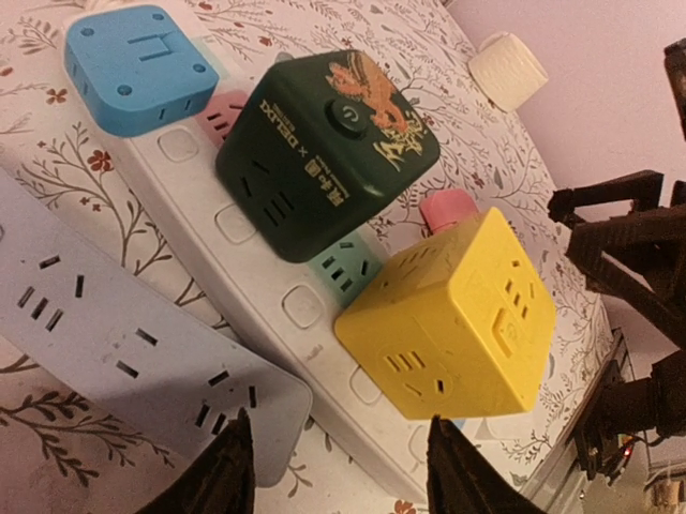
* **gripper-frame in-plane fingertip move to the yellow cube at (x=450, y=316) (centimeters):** right by 3 / up by 3
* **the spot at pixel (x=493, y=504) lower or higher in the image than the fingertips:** lower
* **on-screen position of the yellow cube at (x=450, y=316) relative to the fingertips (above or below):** above
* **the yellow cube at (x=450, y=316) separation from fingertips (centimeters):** 5
